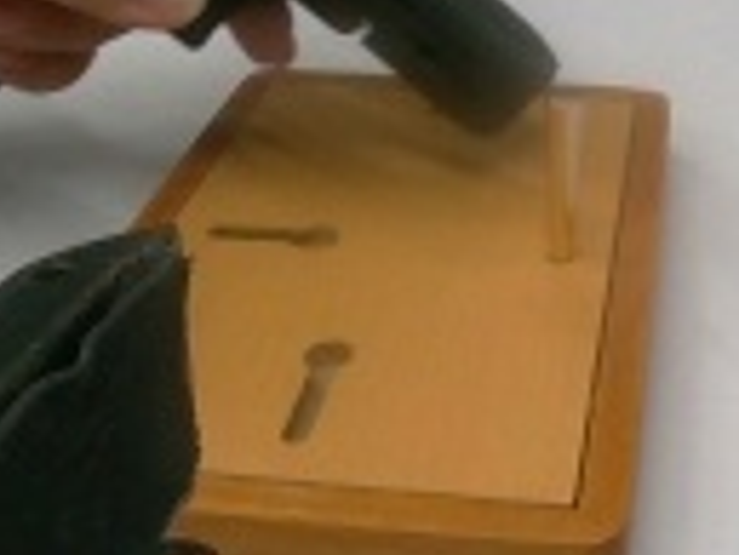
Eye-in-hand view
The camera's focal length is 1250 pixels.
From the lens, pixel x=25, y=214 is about 34.9 centimeters away.
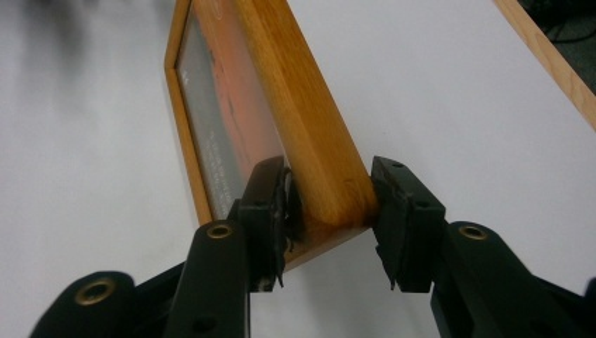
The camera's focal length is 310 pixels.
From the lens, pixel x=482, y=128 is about 24.4 centimeters away.
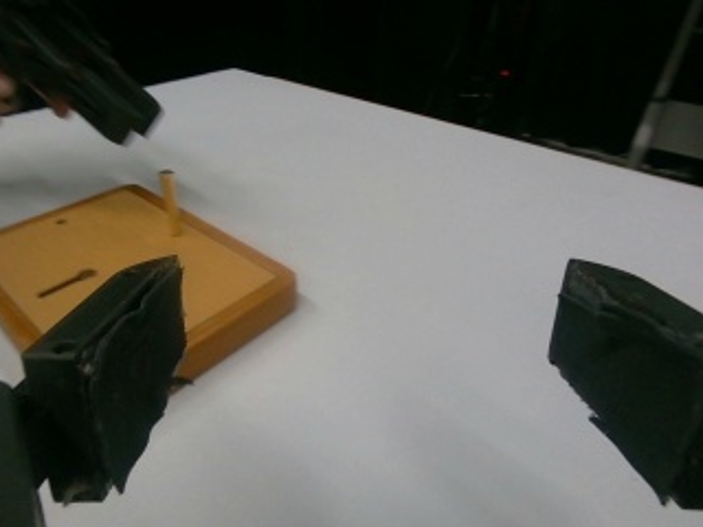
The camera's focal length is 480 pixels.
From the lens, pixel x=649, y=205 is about 38.3 centimeters away.
